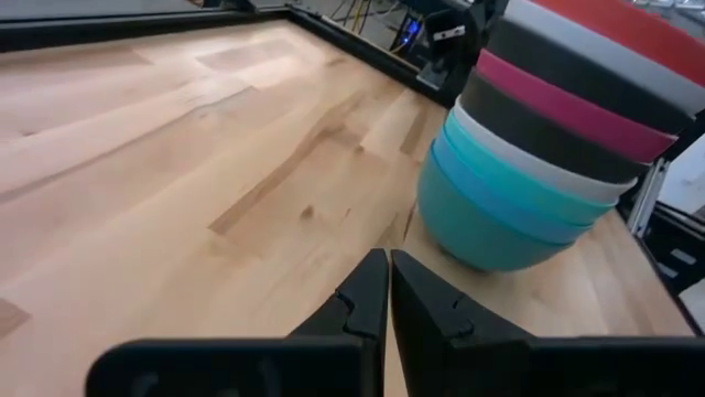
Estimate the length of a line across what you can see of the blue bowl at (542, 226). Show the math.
Physical size: about 14.3 cm
Edge pixels: (432, 147), (571, 241)
Size in pixels = sqrt((571 - 432)^2 + (241 - 147)^2) = 168 px
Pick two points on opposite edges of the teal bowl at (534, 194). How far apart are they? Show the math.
Physical size: about 13.2 cm
Edge pixels: (448, 137), (594, 219)
Size in pixels = sqrt((594 - 448)^2 + (219 - 137)^2) = 167 px
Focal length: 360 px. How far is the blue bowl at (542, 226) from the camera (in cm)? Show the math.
Distance from the camera = focal length * physical size / size in pixels = 360 * 14.3 / 168 = 30.6 cm
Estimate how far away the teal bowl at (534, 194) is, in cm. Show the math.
Distance from the camera = focal length * physical size / size in pixels = 360 * 13.2 / 167 = 28.5 cm
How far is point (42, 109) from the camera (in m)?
0.291
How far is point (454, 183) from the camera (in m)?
0.303
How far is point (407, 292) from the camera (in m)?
0.080
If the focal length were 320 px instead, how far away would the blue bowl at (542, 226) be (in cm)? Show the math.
Distance from the camera = focal length * physical size / size in pixels = 320 * 14.3 / 168 = 27.2 cm
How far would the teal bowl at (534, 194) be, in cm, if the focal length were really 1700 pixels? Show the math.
Distance from the camera = focal length * physical size / size in pixels = 1700 * 13.2 / 167 = 134.4 cm
